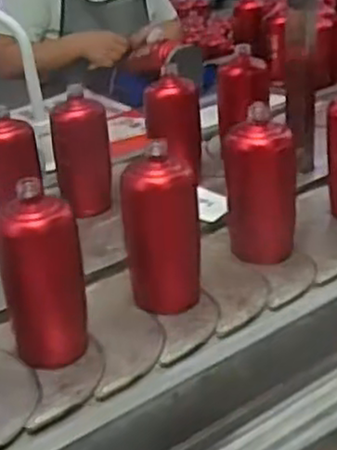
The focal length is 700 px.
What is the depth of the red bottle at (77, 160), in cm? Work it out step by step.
Opposite edges: (75, 86), (88, 217)
Physical span ~ 19.1 cm
Span in pixels = sqrt((88 - 75)**2 + (217 - 86)**2) = 132 px
Distance from the camera = focal length * physical span / span in pixels = 700 * 19.1 / 132 = 101.3 cm
